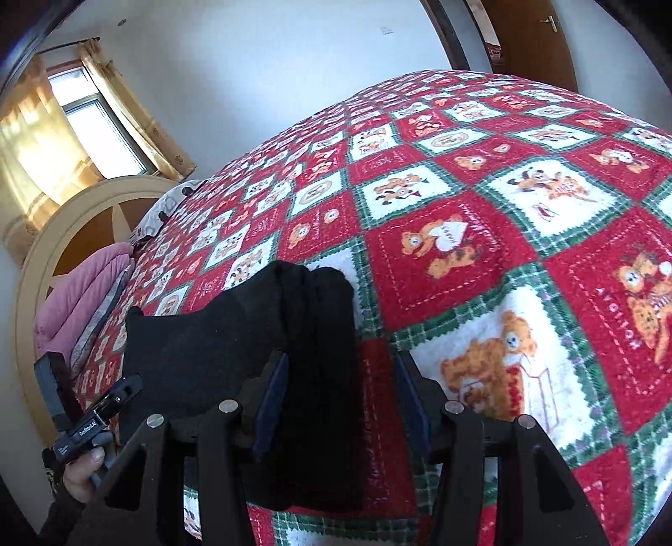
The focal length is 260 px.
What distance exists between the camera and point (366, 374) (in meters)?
0.128

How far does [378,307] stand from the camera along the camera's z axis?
150 mm

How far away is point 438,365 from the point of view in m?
0.110

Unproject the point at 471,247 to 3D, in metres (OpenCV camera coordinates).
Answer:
(0.078, -0.025, 0.136)

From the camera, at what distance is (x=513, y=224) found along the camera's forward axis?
0.122m

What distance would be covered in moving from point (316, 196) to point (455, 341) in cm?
26.3

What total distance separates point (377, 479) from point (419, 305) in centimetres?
9.2

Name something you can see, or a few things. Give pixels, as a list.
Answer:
- wooden headboard (38,261)

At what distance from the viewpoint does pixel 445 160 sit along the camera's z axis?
22.6 cm

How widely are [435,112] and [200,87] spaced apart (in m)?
2.324

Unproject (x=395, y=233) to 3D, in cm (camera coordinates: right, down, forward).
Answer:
(4.2, -4.1, 18.4)

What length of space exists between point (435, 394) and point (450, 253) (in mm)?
91

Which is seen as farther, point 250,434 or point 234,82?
point 234,82

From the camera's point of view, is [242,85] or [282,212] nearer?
[282,212]

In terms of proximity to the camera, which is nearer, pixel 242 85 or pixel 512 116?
pixel 512 116

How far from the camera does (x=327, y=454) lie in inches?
4.08

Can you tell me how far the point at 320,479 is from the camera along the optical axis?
0.097 m

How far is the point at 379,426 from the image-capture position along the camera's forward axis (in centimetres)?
10.9
